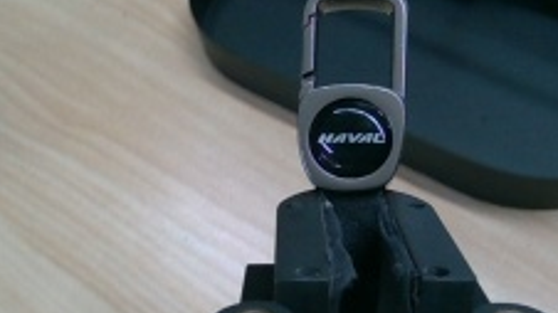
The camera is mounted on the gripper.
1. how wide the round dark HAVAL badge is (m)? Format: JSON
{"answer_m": 0.016}
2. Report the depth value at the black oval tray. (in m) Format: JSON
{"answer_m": 0.315}
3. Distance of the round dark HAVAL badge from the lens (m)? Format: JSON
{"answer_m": 0.109}
